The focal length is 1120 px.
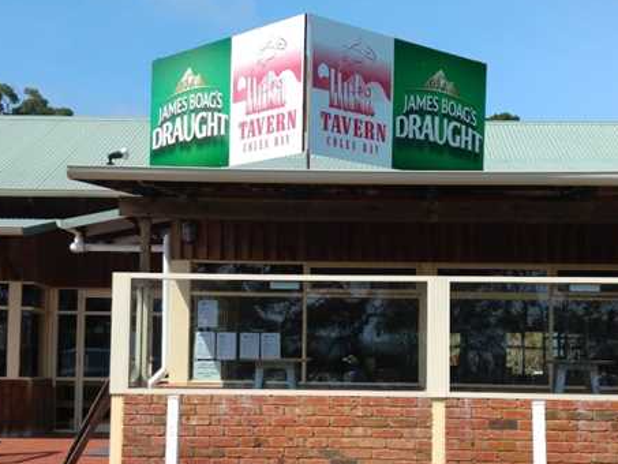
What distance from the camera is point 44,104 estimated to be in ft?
210

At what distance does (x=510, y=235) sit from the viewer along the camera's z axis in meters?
13.9

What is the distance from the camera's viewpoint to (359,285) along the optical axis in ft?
36.9

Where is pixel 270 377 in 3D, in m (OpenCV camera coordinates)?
(-0.38, 1.44, 11.02)

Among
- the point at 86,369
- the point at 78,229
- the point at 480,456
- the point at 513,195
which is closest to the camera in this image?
the point at 480,456

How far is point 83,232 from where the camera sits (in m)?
15.8

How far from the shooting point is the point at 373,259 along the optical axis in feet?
45.7

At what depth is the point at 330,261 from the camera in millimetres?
13886

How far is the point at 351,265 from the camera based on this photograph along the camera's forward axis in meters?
13.9

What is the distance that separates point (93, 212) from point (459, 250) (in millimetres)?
6607

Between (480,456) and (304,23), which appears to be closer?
(480,456)

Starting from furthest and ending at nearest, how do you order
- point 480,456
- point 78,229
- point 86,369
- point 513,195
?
point 86,369
point 78,229
point 513,195
point 480,456

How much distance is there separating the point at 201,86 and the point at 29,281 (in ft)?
13.2

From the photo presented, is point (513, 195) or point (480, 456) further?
point (513, 195)

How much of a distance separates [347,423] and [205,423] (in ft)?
4.44

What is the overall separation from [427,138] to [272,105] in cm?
252

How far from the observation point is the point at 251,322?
11230 mm

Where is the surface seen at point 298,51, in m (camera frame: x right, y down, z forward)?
(-0.15, -2.53, 15.78)

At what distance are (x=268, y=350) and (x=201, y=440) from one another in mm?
1139

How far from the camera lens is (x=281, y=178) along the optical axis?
38.4 feet

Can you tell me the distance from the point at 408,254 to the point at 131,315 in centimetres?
422

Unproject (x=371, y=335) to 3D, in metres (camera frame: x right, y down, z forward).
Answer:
(0.62, 1.02, 11.05)
